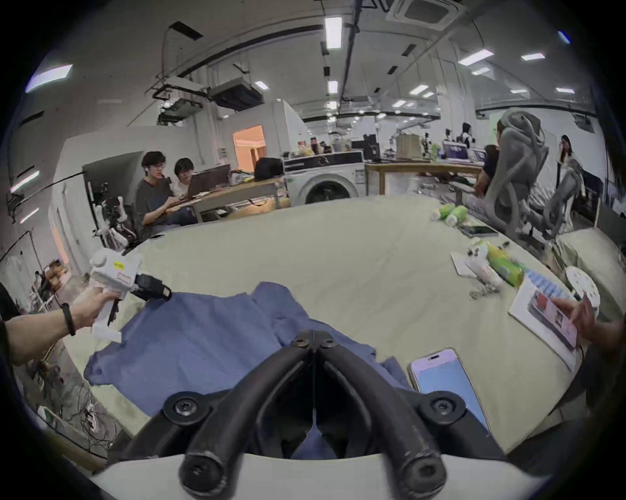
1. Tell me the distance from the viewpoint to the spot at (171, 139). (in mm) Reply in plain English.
The distance between the lens and the spot at (171, 139) is 3763 millimetres.
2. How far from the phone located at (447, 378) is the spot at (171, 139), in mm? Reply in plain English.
The real-world distance between the spot at (171, 139) and the phone located at (447, 378) is approximately 6587 millimetres.
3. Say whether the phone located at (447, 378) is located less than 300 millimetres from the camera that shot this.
Yes.
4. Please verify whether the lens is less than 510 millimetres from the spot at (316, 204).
No.
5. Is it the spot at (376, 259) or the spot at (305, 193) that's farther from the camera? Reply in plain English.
Between the spot at (376, 259) and the spot at (305, 193), the greater distance from the camera belongs to the spot at (305, 193).
